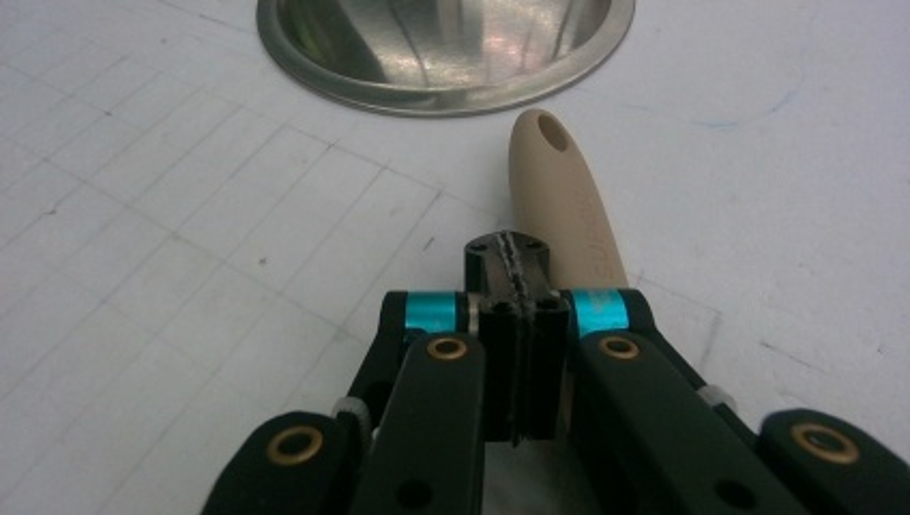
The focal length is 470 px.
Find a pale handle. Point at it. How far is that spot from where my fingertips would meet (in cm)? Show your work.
Where the fingertips would meet: at (491, 284), depth ≈ 11.2 cm
Pale handle: at (561, 213), depth ≈ 9.5 cm
Ahead = object depth - fingertip depth = 9.5 - 11.2 = -1.7 cm
Right of the fingertips ≈ 1.3 cm
Down from the fingertips ≈ -1.5 cm
Distance = sqrt(ahead^2 + right^2 + down^2) = sqrt((-1.7)^2 + 1.3^2 + (-1.5)^2) = 2.6 cm
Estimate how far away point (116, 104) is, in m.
0.158
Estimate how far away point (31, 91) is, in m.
0.164
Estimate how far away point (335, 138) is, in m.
0.146
